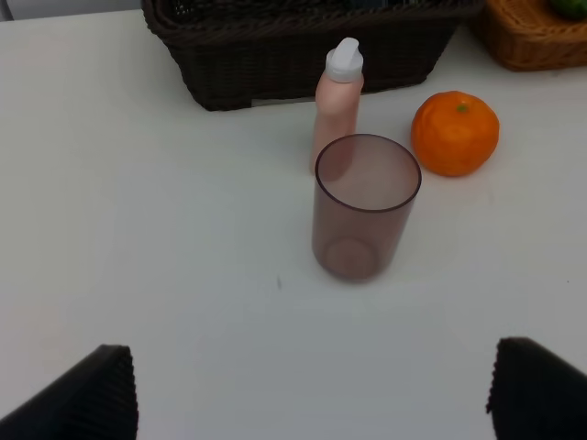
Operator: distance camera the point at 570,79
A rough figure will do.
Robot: I'd estimate 580 mm.
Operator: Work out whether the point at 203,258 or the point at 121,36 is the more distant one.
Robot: The point at 121,36 is further away.
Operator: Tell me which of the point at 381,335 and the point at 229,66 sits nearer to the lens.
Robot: The point at 381,335 is closer to the camera.
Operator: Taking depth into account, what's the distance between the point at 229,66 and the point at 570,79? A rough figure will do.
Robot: They're about 355 mm apart.
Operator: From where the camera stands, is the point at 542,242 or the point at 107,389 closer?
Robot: The point at 107,389 is closer to the camera.
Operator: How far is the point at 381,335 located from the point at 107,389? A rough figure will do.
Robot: My estimate is 311 mm.
